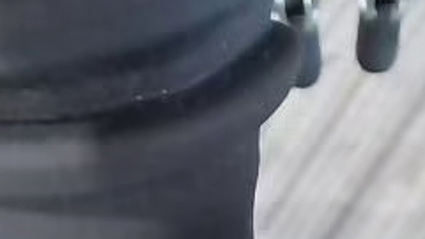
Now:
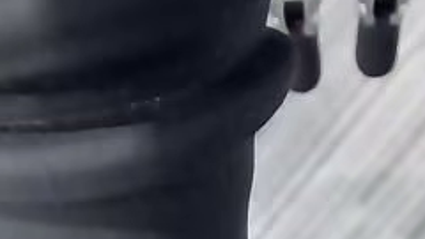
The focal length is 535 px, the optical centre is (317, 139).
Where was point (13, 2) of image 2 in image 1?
moved
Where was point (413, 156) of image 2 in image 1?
[305, 182]
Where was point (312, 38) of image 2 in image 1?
on the gripper
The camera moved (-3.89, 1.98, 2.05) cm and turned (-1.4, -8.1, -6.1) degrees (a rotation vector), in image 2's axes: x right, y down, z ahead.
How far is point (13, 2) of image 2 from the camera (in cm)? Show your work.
In image 1: it moved, so can't triangulate
Depth by eye ≈ 4.7 cm
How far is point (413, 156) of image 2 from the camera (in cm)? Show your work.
In image 1: (305, 182)
Lens distortion: small
With the camera's turn undone = (305, 182) rotated by (1.4, 8.1, 6.1) degrees = (377, 172)
Shift in x = 377 − 413 = -36 px
Pixels from centre = 377 − 317 = 60 px
Depth = (focal length × move right − pixels from centre × move ahead) ÷ shift = (535 × (-3.89) − 60 × 2.05) ÷ (-36) = (-2081.15 − 123) ÷ (-36) = -2204.15 ÷ (-36) = 61.2 cm
